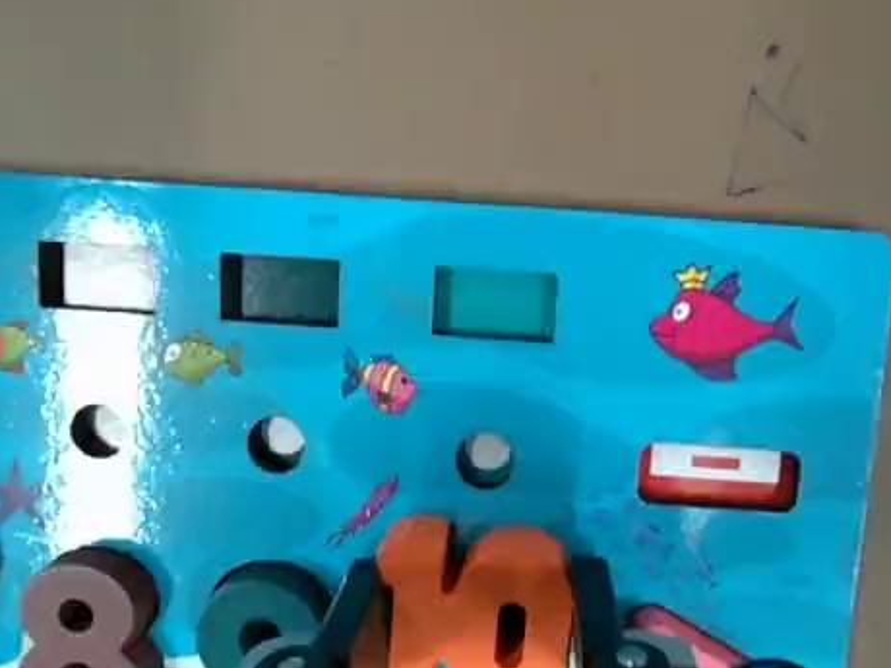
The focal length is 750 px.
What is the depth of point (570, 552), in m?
0.162
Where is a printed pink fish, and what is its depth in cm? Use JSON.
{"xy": [704, 332], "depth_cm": 15.7}
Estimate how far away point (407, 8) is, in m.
0.153
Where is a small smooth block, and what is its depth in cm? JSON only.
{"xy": [264, 603], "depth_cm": 15.7}
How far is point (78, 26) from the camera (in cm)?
15.5
